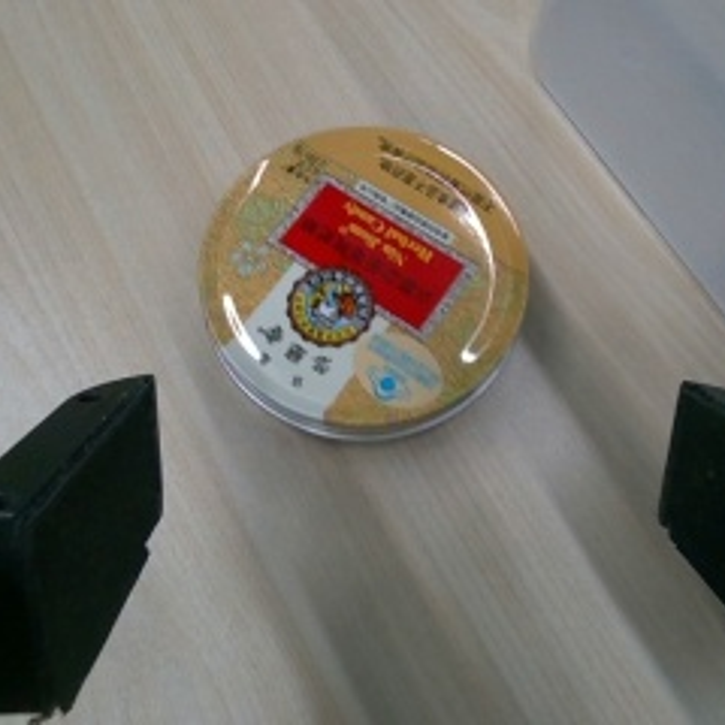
Jaw opening for the round candy tin?
0.07 meters

